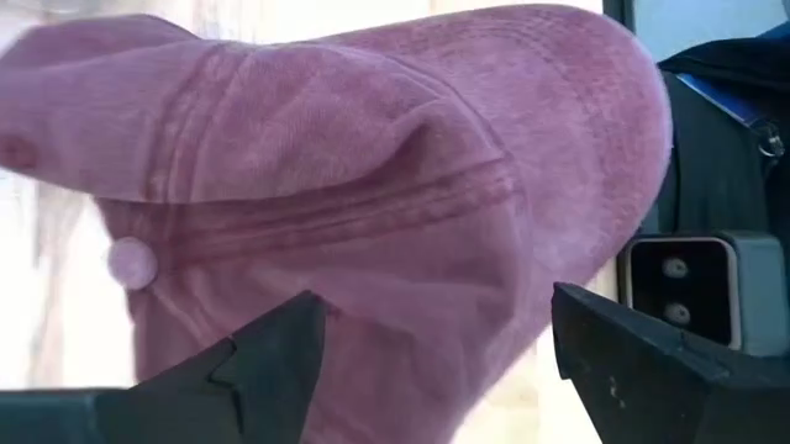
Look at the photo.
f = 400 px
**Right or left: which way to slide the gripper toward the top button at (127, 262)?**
Left

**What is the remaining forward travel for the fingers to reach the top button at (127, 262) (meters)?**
0.013 m

